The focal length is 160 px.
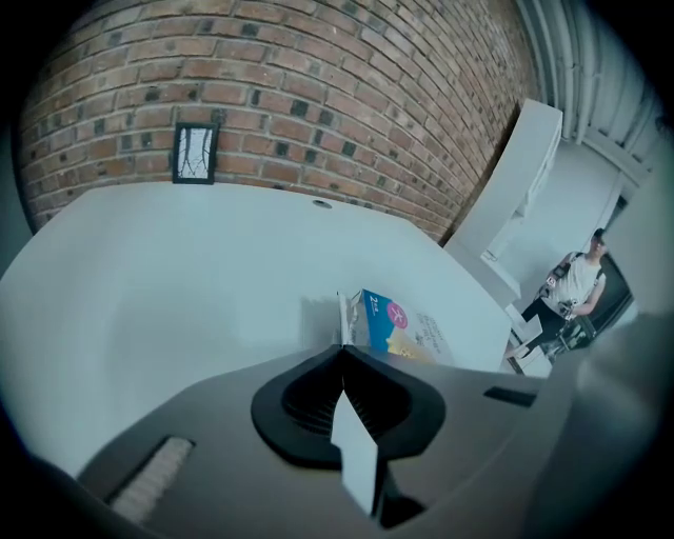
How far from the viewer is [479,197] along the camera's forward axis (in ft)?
2.585

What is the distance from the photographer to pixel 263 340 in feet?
0.418

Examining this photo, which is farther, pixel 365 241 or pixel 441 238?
pixel 441 238

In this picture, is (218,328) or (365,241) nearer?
(218,328)

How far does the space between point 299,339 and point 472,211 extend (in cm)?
124.4

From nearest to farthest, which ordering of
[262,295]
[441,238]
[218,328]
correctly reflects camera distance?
[218,328] < [262,295] < [441,238]

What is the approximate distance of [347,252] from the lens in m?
0.288

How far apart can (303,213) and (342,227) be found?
97 mm

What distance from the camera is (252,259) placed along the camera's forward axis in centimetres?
19.3

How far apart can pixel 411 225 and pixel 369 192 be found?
24.4 cm

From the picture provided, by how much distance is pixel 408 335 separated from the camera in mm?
143

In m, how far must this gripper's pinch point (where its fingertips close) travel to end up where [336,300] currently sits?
0.086

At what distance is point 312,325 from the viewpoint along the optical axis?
157mm

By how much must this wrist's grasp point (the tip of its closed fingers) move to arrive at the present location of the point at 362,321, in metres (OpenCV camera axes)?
(0.012, -0.006, 0.026)

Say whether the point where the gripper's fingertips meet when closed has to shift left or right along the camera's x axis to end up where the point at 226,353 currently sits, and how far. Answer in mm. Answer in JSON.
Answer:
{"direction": "left", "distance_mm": 102}

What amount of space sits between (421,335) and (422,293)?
0.479ft

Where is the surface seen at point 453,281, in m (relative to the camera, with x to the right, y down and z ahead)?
(0.311, 0.035, 0.382)

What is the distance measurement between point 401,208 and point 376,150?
1.049ft

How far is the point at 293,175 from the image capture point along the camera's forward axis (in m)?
0.423

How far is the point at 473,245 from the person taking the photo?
2.833 feet

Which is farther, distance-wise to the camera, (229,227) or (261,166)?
(261,166)

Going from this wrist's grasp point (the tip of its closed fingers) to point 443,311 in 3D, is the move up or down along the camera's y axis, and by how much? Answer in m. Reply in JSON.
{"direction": "down", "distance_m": 0.026}

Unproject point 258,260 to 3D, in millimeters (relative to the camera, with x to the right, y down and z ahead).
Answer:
(-108, -11, 197)

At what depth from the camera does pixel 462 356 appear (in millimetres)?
191

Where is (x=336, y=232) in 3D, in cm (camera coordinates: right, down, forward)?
(-0.8, -7.9, 33.6)

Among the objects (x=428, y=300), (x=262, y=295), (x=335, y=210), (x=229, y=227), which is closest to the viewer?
(x=262, y=295)

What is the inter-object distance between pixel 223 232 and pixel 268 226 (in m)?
0.075
